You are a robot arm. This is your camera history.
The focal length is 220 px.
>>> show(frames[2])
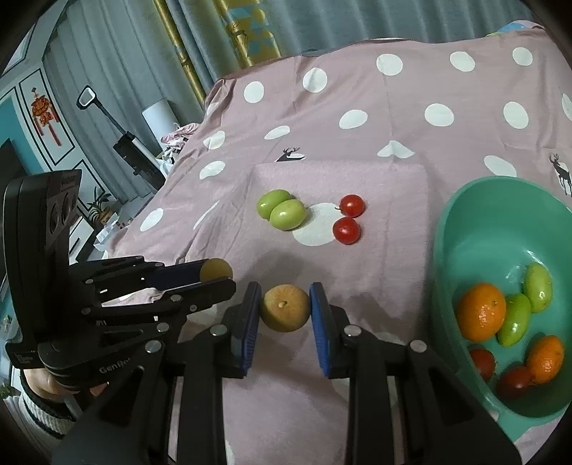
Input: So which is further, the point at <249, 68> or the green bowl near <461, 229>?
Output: The point at <249, 68>.
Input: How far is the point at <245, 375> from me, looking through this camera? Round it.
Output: 6 centimetres.
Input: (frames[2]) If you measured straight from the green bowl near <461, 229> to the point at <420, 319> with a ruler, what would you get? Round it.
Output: 9 centimetres.
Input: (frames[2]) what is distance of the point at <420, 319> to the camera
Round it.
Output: 13 centimetres.
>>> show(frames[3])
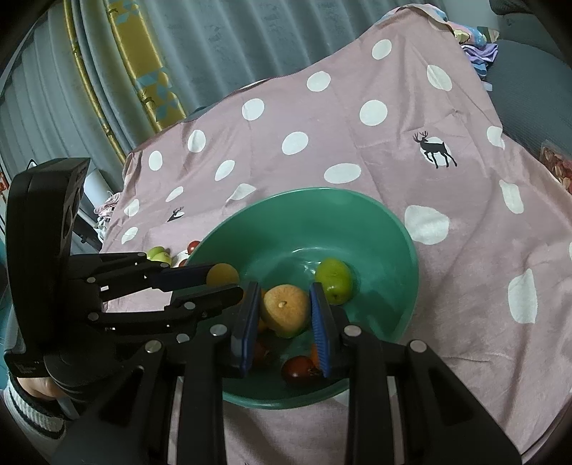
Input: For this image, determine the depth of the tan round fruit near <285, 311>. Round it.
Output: 10 centimetres.
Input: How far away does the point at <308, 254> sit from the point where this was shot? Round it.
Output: 25 centimetres.
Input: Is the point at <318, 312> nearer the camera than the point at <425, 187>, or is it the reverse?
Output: The point at <318, 312>.
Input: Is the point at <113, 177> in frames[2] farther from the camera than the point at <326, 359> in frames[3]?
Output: Yes.
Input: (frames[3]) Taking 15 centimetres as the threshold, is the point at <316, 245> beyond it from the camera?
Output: Yes.
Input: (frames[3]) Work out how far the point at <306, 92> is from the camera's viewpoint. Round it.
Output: 49 centimetres.
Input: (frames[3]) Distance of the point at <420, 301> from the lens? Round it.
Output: 17 centimetres.
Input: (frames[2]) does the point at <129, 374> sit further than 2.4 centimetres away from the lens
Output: Yes.
